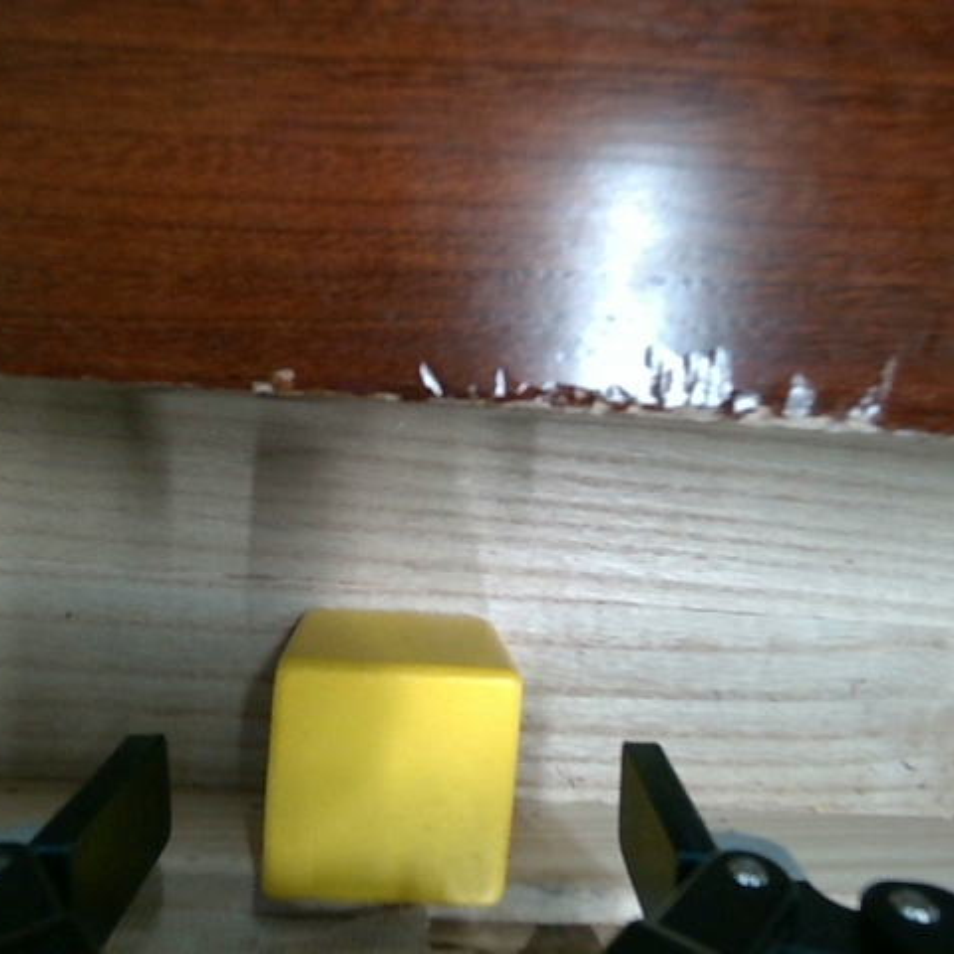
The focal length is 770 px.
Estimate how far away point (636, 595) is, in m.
0.204
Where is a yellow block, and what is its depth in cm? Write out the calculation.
Position in the image: (396, 714)
Opposite edges: (271, 751), (515, 765)
Apparent size = √((515 - 271)² + (765 - 751)²) = 244 px
Physical size ≈ 4.9 cm
Distance from the camera = focal length · physical size / apparent size = 770 · 4.9 / 244 = 15.5 cm
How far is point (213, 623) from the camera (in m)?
0.196
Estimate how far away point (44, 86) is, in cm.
10.8
